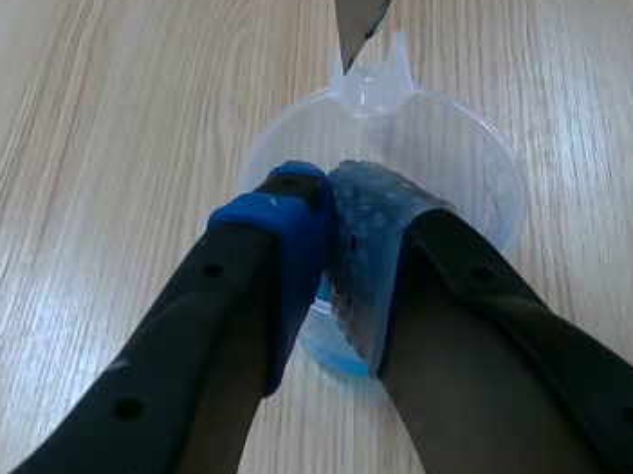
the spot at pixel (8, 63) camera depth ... 39.7 cm
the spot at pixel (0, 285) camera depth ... 32.1 cm
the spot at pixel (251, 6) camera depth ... 40.8 cm
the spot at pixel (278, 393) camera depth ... 28.8 cm
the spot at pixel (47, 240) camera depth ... 33.3 cm
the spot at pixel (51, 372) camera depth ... 29.8 cm
